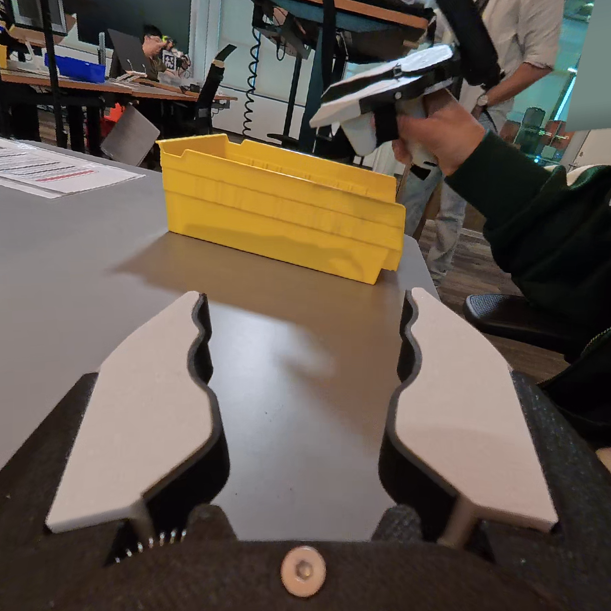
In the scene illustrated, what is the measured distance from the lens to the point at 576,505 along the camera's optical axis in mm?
60

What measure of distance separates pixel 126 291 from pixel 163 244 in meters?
0.12

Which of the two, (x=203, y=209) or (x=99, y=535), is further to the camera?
(x=203, y=209)

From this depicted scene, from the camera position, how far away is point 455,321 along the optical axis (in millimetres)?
105

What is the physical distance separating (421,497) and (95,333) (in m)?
0.27

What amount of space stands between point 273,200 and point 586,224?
0.33m

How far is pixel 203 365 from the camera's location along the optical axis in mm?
103

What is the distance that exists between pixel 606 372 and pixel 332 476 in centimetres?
25.9

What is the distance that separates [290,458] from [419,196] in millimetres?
1963

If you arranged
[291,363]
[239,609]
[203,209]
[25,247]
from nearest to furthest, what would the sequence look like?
1. [239,609]
2. [291,363]
3. [25,247]
4. [203,209]

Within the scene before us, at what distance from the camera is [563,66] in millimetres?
4717

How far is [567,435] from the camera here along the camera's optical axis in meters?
0.07

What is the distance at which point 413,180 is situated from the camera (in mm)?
1935

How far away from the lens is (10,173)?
0.53 m

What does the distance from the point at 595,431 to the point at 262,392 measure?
10.68 inches

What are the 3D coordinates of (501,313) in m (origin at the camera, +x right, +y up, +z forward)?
(0.222, -0.010, 0.420)

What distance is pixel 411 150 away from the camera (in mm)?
429

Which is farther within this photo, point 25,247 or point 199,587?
point 25,247

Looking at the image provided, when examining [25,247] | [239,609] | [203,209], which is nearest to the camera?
[239,609]

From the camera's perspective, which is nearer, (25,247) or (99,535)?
(99,535)

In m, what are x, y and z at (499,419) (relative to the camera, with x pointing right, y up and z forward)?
(0.039, -0.023, 0.075)

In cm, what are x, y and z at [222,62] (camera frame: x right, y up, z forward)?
(-89.9, 262.2, 415.4)

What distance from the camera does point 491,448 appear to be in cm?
6.9
